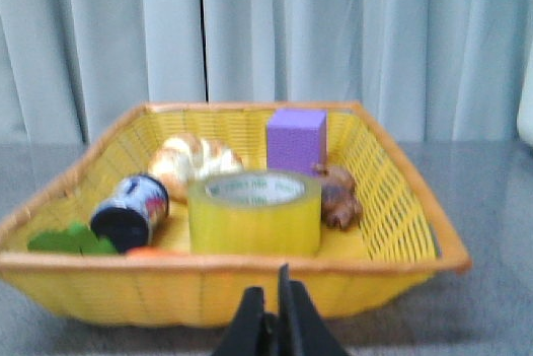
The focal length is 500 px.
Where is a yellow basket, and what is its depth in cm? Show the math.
Position in the image: (405, 240)
Endpoints: (7, 217), (443, 211)
Span in pixels = √((443 - 7)² + (217 - 211)²) = 436 px
Physical span ≈ 29.2 cm
Distance from the camera = focal length × physical span / span in pixels = 500 × 29.2 / 436 = 33.5 cm
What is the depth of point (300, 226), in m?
0.375
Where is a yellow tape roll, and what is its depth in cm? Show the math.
Position in the image: (261, 212)
Endpoints: (188, 211), (319, 213)
Span in pixels = √((319 - 188)² + (213 - 211)²) = 131 px
Physical span ≈ 10.2 cm
Distance from the camera = focal length × physical span / span in pixels = 500 × 10.2 / 131 = 38.9 cm
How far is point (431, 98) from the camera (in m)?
0.767
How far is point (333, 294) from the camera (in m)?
0.298
